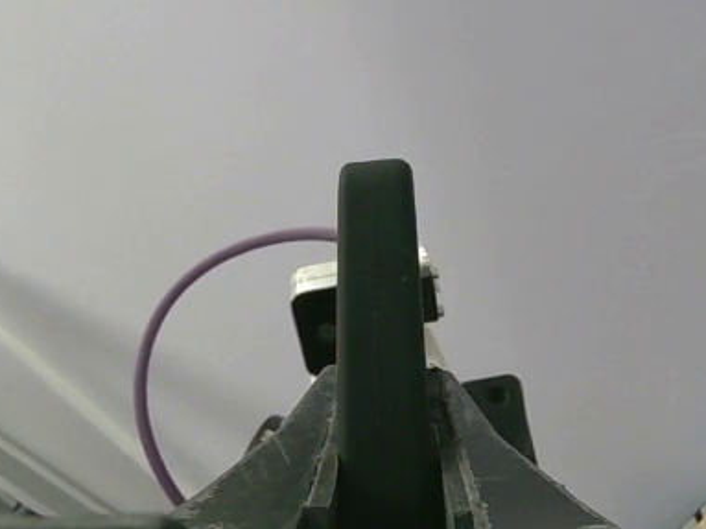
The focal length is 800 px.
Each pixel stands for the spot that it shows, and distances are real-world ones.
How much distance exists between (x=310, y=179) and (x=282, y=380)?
0.730 feet

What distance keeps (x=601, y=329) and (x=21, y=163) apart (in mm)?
606

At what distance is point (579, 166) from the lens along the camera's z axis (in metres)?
0.671

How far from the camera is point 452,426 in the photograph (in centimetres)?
11.3

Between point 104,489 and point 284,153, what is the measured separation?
1.571 feet

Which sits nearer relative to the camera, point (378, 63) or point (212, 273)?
point (378, 63)

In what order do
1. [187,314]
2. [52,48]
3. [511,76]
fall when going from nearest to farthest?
[511,76], [52,48], [187,314]

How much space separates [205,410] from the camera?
884 mm

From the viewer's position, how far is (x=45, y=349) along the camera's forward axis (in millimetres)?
912

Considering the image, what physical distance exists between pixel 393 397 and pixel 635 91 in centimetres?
60.5

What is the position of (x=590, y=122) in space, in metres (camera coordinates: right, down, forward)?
(0.199, -0.118, 0.660)

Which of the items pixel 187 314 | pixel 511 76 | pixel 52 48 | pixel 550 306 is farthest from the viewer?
pixel 187 314

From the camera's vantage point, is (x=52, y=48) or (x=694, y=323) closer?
(x=694, y=323)

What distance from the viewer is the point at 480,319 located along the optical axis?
72.8 centimetres

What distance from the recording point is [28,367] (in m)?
0.928

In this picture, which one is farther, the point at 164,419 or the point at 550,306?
the point at 164,419

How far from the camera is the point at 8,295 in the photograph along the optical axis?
2.983 ft

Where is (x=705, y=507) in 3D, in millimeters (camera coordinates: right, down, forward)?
(320, 221, 701)

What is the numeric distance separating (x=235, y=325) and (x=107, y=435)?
0.222 m

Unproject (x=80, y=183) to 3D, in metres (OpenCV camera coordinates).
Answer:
(-0.276, -0.082, 0.832)

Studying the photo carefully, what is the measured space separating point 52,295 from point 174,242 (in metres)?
0.173

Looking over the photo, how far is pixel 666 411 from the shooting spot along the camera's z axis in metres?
0.708

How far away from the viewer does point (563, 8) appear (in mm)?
643
